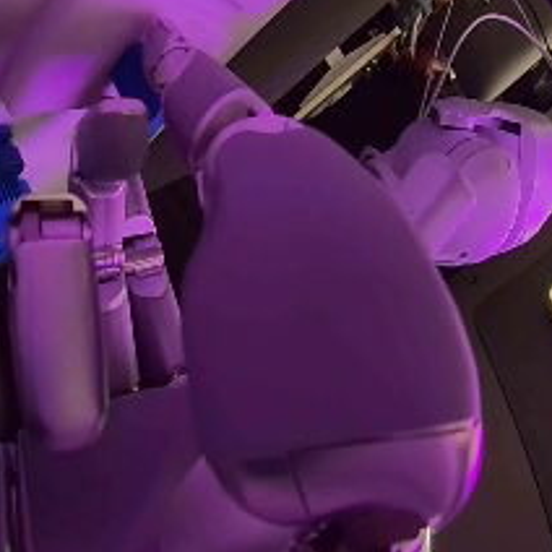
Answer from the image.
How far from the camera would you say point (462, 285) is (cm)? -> 276.9 centimeters.
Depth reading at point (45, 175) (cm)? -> 16.2 centimeters.
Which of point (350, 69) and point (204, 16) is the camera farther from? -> Point (350, 69).
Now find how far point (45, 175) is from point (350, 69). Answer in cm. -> 146.6 centimeters.
